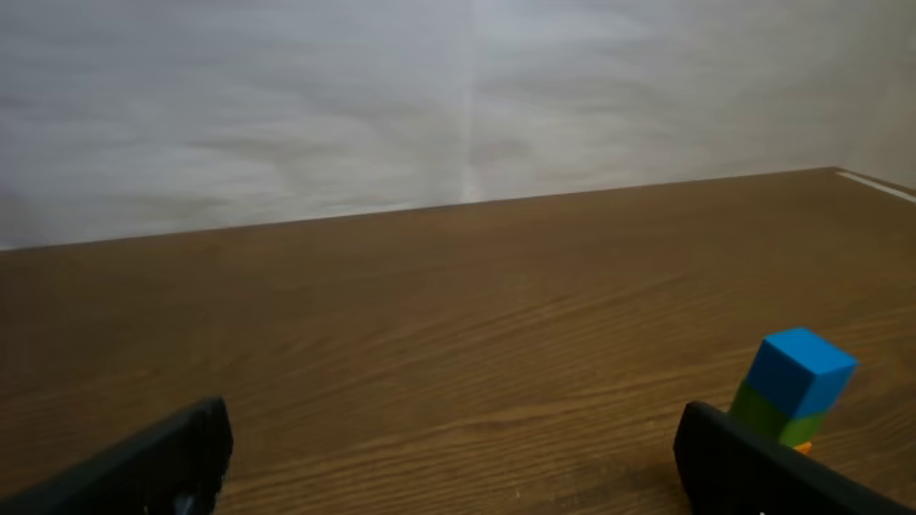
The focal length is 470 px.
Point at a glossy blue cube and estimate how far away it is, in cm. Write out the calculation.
Pixel: (803, 369)
Opposite edges: (777, 408), (819, 338)
Size in pixels = √((819 - 777)² + (408 - 338)²) = 82 px
Physical size ≈ 3.8 cm
Depth = focal length × physical size / size in pixels = 470 × 3.8 / 82 = 21.8 cm
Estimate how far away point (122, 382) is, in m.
0.353
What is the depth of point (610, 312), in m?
0.454
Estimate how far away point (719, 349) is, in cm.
40.8
